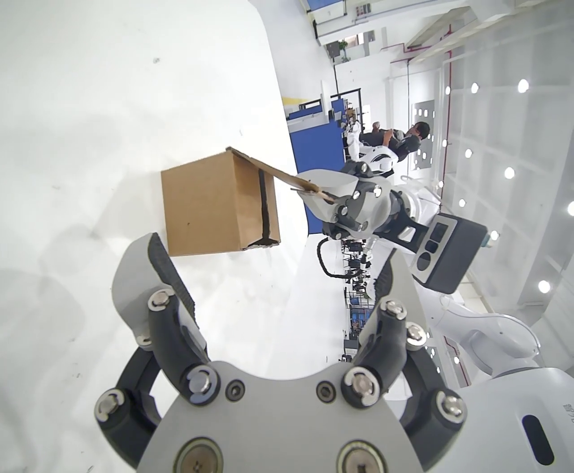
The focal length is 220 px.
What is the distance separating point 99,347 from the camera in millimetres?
138

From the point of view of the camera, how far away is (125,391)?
2.62 inches

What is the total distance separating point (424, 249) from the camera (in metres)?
0.200

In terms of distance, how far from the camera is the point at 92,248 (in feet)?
0.457

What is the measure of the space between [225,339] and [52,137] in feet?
0.826

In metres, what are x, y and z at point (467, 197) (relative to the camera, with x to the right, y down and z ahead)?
(5.212, -1.250, 5.707)

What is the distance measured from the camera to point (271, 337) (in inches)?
15.88

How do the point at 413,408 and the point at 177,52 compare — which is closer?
the point at 413,408

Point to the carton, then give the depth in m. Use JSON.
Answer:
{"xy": [211, 211], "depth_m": 0.177}

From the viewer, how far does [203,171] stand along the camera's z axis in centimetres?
17.8

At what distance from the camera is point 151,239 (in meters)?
0.095

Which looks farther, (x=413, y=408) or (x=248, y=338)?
(x=248, y=338)

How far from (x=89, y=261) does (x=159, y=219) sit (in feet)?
0.221

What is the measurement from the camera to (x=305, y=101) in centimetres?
376.9

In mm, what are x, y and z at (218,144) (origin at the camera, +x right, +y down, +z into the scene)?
(-82, -130, 283)

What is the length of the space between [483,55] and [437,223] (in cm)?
760.4

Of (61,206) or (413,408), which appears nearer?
(413,408)

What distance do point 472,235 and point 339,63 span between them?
26.123ft
